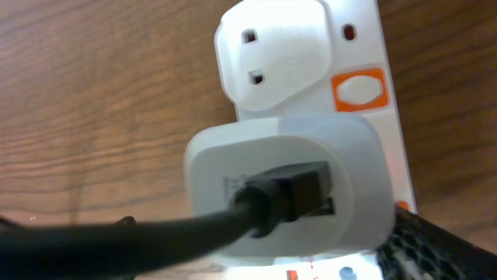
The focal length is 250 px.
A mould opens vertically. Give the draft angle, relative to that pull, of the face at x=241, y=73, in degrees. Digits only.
88
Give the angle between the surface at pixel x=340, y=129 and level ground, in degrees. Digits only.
39
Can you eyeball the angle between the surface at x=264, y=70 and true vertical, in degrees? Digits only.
86
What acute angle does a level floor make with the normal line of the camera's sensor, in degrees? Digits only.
72
